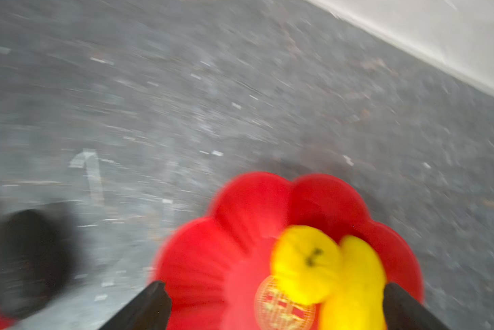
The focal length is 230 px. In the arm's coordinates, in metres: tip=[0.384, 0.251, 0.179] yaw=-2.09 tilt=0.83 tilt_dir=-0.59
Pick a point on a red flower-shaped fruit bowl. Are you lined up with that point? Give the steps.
Red flower-shaped fruit bowl: at (236, 322)
Where the gripper would land, going straight down: (265, 267)
Gap right in the image ≈ -0.027 m
Gap up in the image ≈ -0.047 m
Image right, in the arm's axes = (cos(yaw), sin(yaw)) = (cos(-2.09), sin(-2.09)) = (-0.496, -0.868)
Image up, in the arm's axes = (-sin(yaw), cos(yaw)) = (0.868, -0.496)
Move = gap right × image right + gap up × image up = -0.027 × (-0.496, -0.868) + (-0.047) × (0.868, -0.496) = (-0.027, 0.047) m
Goal = tip + move = (0.384, 0.251) + (-0.027, 0.047) = (0.357, 0.298) m
Distance to move = √((-0.027)² + 0.047²) = 0.054 m
Lined up (within 0.02 m)? 0.054 ≥ 0.02, so no
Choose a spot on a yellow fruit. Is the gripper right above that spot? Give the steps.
Yellow fruit: at (305, 256)
Where the gripper would land, going straight down: (265, 267)
Gap right in the image ≈ 0.034 m
Gap up in the image ≈ 0.011 m
Image right, in the arm's axes = (cos(yaw), sin(yaw)) = (cos(-2.09), sin(-2.09)) = (-0.496, -0.868)
Image up, in the arm's axes = (-sin(yaw), cos(yaw)) = (0.868, -0.496)
Move = gap right × image right + gap up × image up = 0.034 × (-0.496, -0.868) + 0.011 × (0.868, -0.496) = (-0.007, -0.035) m
Goal = tip + move = (0.384, 0.251) + (-0.007, -0.035) = (0.377, 0.216) m
Distance to move = √((-0.007)² + (-0.035)²) = 0.036 m
Lined up (within 0.02 m)? 0.036 ≥ 0.02, so no
